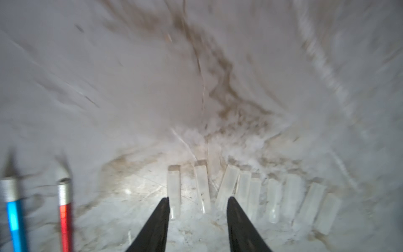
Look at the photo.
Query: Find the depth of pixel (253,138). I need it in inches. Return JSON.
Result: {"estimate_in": 5}
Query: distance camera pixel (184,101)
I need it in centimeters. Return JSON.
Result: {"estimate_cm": 12}
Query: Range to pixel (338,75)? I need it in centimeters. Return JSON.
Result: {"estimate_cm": 13}
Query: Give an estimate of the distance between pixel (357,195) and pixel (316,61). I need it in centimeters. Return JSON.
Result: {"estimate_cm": 15}
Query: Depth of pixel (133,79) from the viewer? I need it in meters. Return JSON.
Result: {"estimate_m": 0.12}
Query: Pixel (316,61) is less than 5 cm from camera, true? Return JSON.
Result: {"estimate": false}
